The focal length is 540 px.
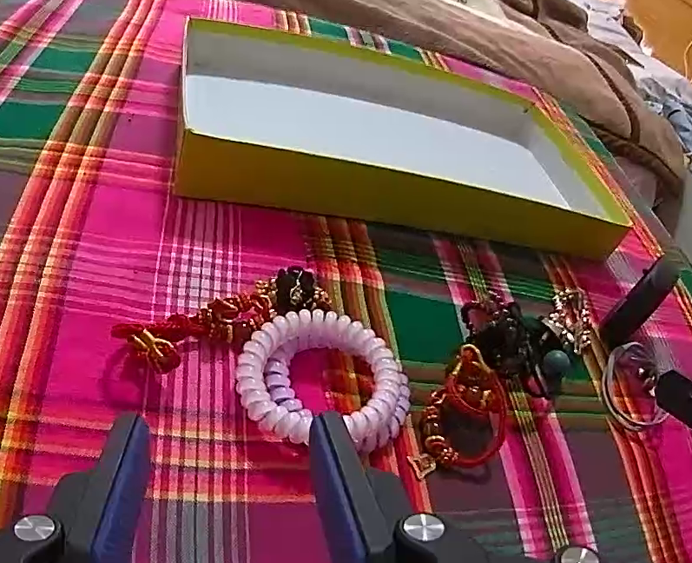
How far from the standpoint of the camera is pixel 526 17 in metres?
1.226

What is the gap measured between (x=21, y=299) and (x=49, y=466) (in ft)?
0.212

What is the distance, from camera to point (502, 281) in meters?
0.271

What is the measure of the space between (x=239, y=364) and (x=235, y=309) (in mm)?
21

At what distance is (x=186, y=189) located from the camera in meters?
0.223

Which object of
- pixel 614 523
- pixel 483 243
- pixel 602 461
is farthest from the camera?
pixel 483 243

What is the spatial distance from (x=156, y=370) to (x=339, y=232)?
0.117m

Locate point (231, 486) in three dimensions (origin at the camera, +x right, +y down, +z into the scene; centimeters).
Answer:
(-3.3, 6.2, 14.9)

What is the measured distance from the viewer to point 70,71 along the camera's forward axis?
0.272 meters

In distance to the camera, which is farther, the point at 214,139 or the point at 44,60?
the point at 44,60

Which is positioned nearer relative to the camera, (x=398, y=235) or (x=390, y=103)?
(x=398, y=235)

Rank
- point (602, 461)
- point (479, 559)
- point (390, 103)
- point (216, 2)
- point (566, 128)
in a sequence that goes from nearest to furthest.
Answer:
point (479, 559) → point (602, 461) → point (390, 103) → point (216, 2) → point (566, 128)

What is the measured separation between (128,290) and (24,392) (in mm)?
56

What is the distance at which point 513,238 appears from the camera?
0.293m

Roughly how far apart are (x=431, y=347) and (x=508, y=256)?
0.097 metres

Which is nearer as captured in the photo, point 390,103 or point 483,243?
point 483,243

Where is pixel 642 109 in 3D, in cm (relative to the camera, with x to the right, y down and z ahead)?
(67.6, -36.7, 101.0)

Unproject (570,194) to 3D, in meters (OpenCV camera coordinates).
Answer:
(0.168, -0.063, 0.367)

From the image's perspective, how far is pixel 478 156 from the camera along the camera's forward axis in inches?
14.21

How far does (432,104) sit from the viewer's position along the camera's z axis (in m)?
0.383

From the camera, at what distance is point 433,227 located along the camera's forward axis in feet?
0.898

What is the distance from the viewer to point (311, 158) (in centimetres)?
22.4

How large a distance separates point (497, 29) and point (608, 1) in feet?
3.583
